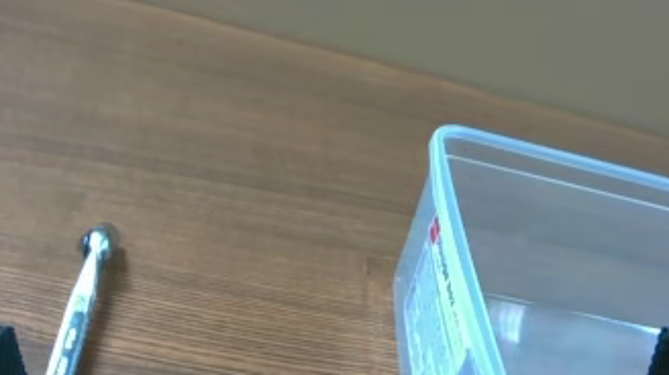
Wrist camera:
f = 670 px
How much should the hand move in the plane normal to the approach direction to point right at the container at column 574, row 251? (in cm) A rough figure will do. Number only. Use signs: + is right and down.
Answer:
(13, 16)
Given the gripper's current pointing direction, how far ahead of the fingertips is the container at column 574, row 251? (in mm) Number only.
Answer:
233
